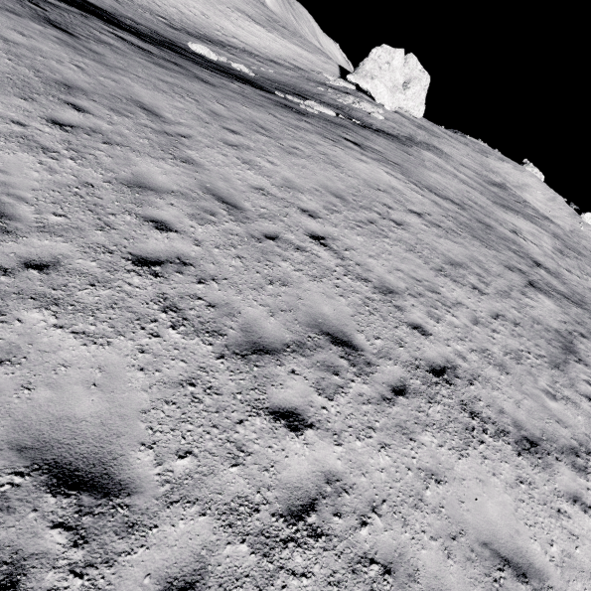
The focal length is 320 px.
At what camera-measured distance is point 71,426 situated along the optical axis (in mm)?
3222

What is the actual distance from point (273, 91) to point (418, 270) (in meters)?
15.9

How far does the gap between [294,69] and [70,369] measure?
40.4m

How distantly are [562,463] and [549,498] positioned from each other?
3.86 ft

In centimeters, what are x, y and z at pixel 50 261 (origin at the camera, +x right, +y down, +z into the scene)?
(-335, -46, 435)

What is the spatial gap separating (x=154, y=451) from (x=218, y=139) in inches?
339

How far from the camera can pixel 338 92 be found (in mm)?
33148

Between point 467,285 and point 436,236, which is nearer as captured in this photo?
point 467,285

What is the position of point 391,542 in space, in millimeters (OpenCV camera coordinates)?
(1191, 3056, 3902)

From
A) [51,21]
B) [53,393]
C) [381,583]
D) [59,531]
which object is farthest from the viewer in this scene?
[51,21]

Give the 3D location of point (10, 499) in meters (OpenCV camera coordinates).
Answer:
(-2.44, 1.74, 2.70)

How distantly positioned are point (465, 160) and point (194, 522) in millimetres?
42627

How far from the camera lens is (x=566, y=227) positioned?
66507 millimetres

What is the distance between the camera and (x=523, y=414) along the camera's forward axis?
6.86m

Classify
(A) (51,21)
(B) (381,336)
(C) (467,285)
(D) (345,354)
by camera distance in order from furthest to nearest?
(A) (51,21)
(C) (467,285)
(B) (381,336)
(D) (345,354)

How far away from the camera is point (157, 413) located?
3663 mm

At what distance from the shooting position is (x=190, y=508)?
322cm

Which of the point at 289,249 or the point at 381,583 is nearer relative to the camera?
the point at 381,583

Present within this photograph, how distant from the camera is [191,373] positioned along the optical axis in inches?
164

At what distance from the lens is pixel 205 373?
4.25m

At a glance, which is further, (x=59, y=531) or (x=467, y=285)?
(x=467, y=285)

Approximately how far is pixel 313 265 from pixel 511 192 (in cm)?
3727

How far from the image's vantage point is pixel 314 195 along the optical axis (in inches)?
374
